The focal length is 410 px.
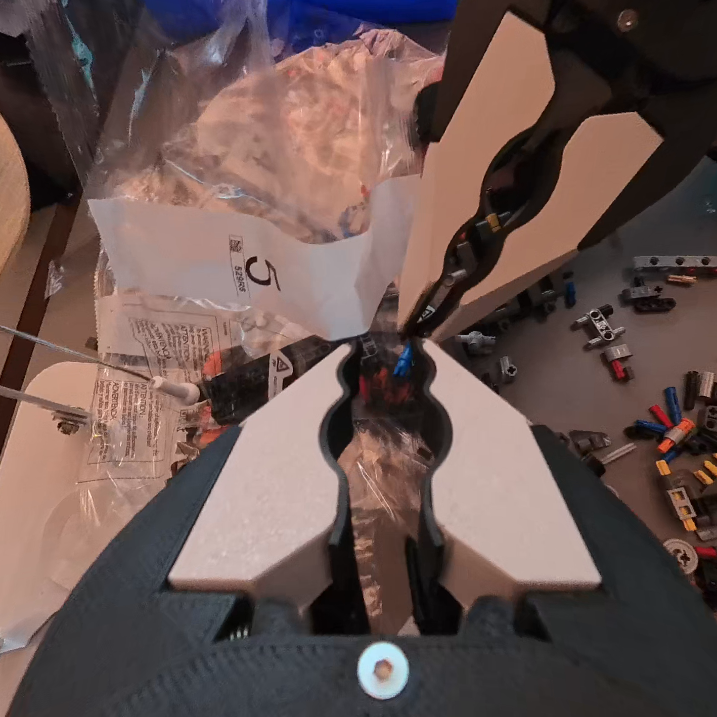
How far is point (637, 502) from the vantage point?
0.220m

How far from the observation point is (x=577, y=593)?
5.7cm

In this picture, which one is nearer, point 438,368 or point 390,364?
point 438,368

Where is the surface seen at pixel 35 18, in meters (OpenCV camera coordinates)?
(-0.229, -0.242, 0.334)

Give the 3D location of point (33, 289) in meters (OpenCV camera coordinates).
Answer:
(-0.251, -0.050, 0.346)

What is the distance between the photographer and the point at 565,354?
0.843 feet

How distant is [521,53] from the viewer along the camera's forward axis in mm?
128

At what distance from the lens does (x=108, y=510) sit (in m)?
0.252

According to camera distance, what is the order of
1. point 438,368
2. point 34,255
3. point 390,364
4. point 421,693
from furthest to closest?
point 34,255
point 390,364
point 438,368
point 421,693

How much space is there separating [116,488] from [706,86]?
32.6cm

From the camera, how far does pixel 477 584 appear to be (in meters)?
0.062

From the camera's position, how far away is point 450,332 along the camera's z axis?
0.154 m

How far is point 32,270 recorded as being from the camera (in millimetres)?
352

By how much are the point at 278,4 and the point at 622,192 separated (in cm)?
36.8

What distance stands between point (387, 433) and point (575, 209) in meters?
0.160

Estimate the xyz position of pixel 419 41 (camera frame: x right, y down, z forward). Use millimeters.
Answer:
(56, -265, 364)

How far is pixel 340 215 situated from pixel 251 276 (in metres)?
0.150

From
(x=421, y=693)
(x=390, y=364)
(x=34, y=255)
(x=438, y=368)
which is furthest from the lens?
(x=34, y=255)

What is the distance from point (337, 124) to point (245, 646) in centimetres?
34.5

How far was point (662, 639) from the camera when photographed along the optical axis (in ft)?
0.163

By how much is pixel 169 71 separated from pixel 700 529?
47.1 cm

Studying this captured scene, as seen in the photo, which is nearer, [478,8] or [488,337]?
[478,8]
